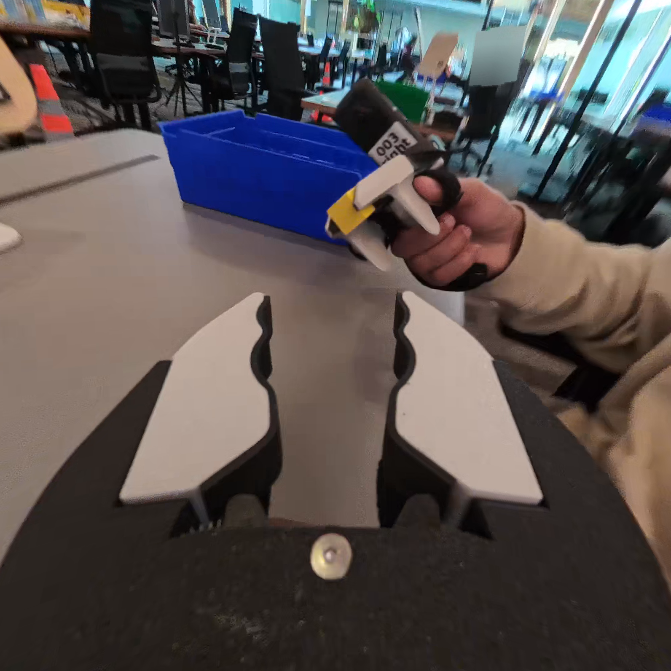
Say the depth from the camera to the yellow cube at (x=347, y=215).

21.3 cm from the camera.

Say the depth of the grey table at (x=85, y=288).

32.7 cm from the camera.

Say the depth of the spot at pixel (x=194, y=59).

357.2 cm from the camera.

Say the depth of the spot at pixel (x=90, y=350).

27.2 cm from the camera.

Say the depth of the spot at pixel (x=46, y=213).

42.2 cm from the camera.

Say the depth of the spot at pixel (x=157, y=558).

5.1 cm from the camera.

